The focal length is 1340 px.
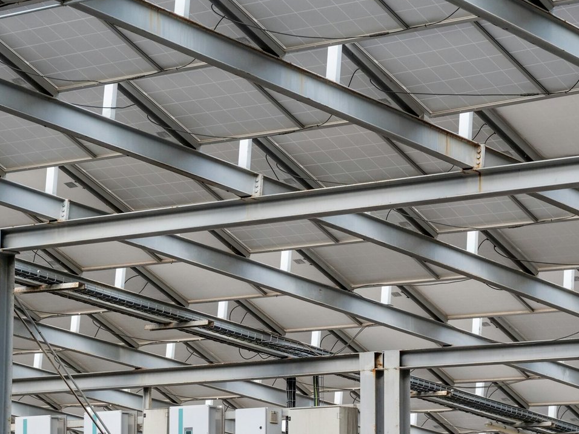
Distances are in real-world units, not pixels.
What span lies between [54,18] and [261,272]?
27.1 feet

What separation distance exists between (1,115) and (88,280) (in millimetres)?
4661

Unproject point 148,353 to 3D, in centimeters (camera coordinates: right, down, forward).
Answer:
(-305, 294, 2897)

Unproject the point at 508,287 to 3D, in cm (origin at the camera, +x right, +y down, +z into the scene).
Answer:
(367, 119, 2248)

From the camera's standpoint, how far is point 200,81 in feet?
56.8

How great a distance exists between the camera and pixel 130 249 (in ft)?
76.9

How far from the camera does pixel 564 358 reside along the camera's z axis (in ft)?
76.6

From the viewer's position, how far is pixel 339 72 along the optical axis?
638 inches

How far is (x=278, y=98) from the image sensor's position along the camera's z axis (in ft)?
58.3

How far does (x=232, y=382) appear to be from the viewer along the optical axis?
3062 cm

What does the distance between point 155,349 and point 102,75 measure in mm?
13414

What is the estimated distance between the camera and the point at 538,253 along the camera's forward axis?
22.7 meters

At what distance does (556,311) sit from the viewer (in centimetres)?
2550

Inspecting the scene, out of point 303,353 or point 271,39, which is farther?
point 303,353

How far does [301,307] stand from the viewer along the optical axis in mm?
26328

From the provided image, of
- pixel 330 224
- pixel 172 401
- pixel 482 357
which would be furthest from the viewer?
pixel 172 401

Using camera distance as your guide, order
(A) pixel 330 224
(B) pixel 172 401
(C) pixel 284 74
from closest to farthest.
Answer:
(C) pixel 284 74
(A) pixel 330 224
(B) pixel 172 401

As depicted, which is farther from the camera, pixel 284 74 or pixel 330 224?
pixel 330 224

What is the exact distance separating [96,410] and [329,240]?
13.5 meters

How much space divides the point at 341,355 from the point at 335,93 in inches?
370

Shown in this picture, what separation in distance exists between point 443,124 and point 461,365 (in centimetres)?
770

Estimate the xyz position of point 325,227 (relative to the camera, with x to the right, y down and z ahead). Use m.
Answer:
(0.59, 0.17, 22.09)

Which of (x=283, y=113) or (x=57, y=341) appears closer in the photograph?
(x=283, y=113)
